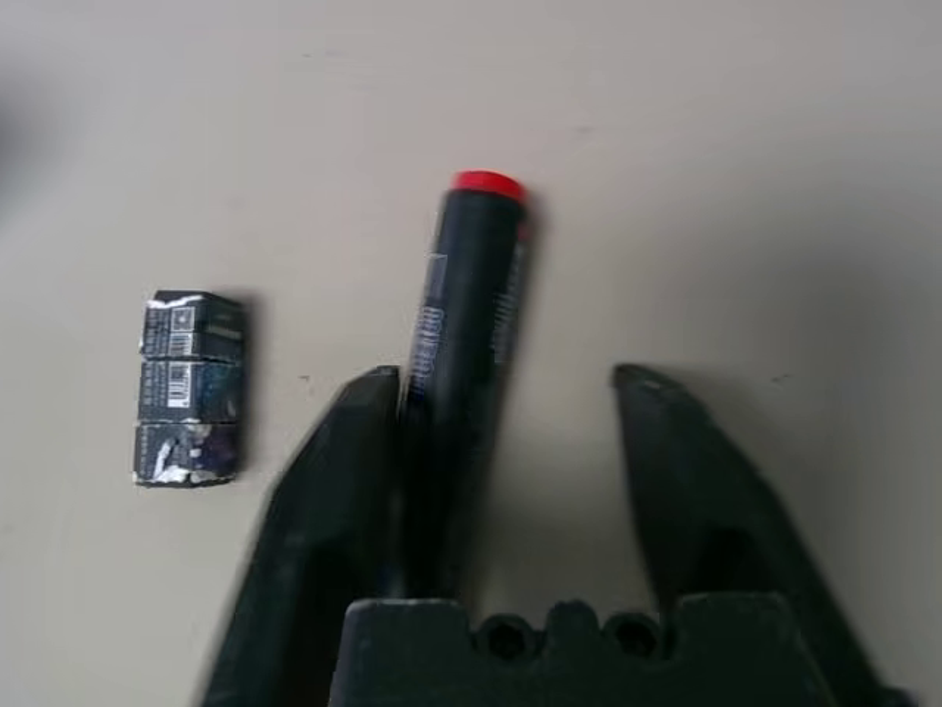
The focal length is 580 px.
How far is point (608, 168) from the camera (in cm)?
12.1
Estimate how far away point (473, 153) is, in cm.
12.7
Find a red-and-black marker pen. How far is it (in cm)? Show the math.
Location: (476, 261)
Edge pixels: (409, 376), (500, 393)
Size in pixels = √((500 − 409)² + (393 − 376)²) = 93 px
True size ≈ 1.9 cm
Depth = focal length × true size / size in pixels = 580 × 1.9 / 93 = 11.8 cm
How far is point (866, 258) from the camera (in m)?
0.108
